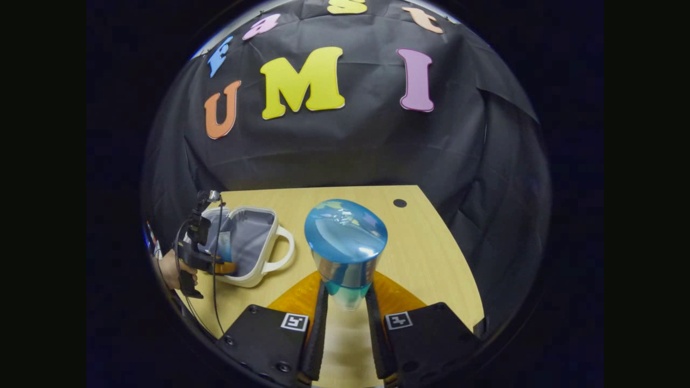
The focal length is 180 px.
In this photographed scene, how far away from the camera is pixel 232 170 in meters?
0.733

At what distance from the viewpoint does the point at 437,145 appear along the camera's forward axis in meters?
0.636

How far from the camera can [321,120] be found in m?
0.590

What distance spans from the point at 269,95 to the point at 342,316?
84.9 centimetres

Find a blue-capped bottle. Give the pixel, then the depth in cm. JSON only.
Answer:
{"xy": [345, 242], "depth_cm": 6.8}

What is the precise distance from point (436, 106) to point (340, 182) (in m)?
0.569

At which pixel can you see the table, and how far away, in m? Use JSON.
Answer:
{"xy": [431, 258], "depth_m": 0.443}

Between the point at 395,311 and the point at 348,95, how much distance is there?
0.693 m

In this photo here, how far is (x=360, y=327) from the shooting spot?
0.969 ft

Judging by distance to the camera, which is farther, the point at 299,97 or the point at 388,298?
the point at 299,97

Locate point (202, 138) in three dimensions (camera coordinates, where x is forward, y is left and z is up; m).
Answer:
(0.609, 0.693, 0.410)

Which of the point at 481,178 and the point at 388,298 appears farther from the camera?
the point at 481,178

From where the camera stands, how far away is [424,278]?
0.391m

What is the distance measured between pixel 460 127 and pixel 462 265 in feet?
2.095

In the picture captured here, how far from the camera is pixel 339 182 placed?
0.778m

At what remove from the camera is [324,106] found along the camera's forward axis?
553mm

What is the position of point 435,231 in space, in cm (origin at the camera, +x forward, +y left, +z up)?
(53.0, -31.3, -8.1)

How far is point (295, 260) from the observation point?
459mm
